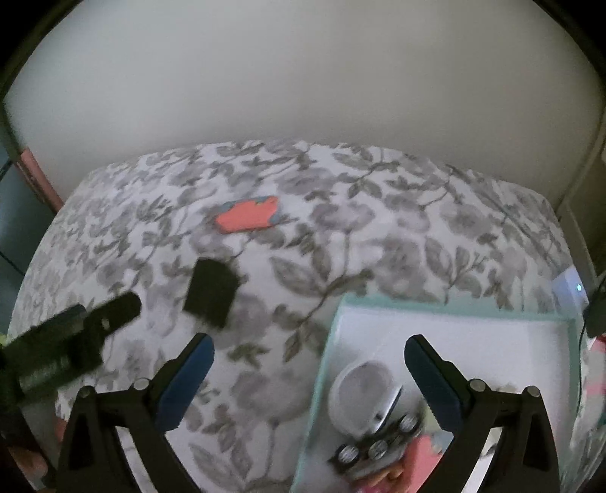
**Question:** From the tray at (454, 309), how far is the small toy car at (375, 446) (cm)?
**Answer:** 12.2 centimeters.

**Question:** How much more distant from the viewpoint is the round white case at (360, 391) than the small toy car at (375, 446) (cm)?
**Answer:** 4.9 centimeters.

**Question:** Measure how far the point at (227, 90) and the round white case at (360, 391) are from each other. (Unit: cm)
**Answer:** 47.6 centimeters.

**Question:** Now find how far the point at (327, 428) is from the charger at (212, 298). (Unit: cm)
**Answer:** 14.2 centimeters.

